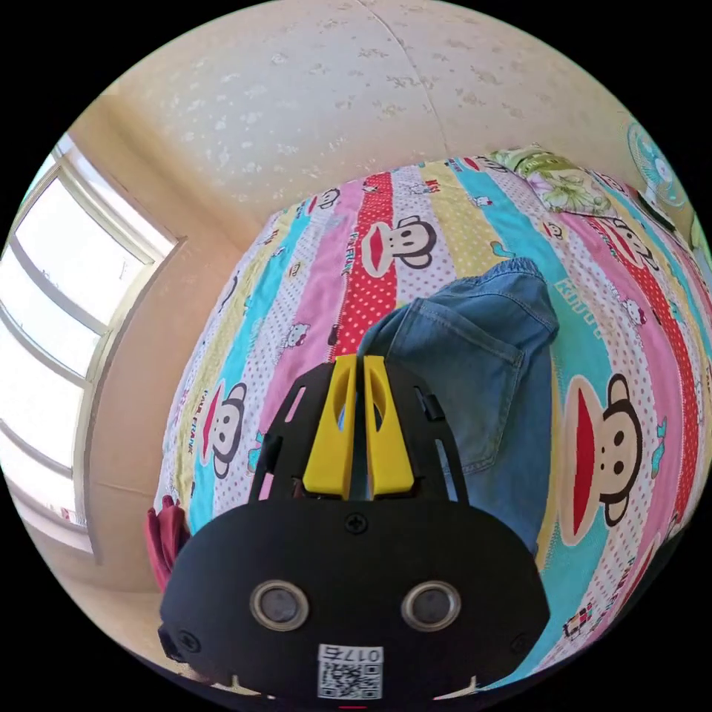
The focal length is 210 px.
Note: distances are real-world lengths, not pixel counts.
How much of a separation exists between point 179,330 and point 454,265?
3.875 feet

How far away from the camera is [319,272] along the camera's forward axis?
0.448 meters

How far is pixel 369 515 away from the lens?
0.151 ft

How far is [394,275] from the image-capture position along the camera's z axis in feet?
1.146

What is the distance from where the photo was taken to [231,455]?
1.088ft

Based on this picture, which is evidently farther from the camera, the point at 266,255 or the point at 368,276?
the point at 266,255

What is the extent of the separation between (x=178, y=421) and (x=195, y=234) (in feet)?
3.448

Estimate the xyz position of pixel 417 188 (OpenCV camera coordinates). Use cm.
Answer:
(18.7, -52.7, 47.2)

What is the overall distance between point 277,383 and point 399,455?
321 millimetres

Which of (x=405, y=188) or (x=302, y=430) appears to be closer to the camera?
(x=302, y=430)

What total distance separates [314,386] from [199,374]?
579 mm

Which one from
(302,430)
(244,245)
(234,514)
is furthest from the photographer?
(244,245)

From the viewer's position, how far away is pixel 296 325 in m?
0.397

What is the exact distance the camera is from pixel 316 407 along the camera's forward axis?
0.276ft

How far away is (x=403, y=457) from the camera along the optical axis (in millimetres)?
66

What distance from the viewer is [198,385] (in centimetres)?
47.4

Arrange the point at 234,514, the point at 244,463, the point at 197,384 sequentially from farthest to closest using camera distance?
the point at 197,384
the point at 244,463
the point at 234,514

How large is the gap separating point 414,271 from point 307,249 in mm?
349

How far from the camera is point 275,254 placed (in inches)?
23.87

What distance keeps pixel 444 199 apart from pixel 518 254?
11.02 inches

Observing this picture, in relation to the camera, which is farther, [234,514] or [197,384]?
[197,384]

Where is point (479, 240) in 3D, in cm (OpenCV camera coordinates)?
(23.3, -23.2, 30.8)

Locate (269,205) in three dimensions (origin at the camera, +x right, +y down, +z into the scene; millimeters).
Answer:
(-445, -816, 827)
